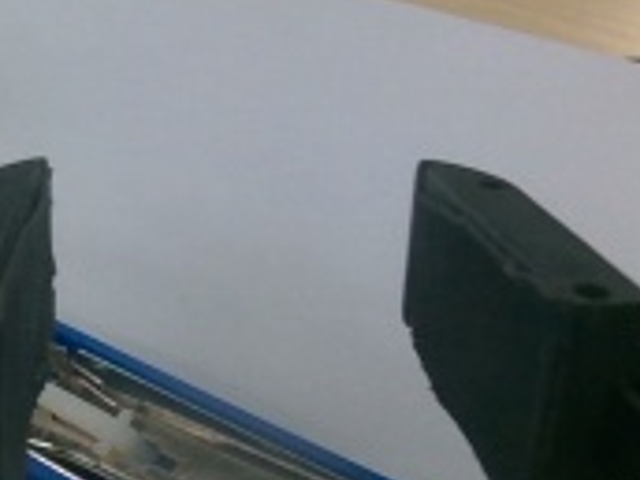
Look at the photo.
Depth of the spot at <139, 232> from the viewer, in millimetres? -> 197
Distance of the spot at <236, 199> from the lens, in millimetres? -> 209
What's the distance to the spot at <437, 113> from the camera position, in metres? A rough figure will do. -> 0.24
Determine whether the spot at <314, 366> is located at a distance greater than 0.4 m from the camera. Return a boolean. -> False
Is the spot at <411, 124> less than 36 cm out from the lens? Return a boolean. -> True
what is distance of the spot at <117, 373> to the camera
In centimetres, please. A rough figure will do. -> 13
